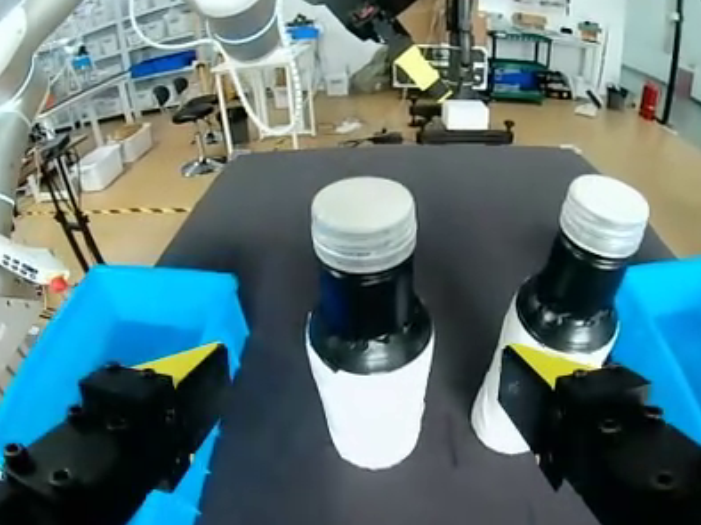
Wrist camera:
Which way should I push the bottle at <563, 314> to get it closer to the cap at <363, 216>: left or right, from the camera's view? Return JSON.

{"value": "left"}

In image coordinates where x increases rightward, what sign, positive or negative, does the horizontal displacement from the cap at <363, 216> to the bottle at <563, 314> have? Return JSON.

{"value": "positive"}

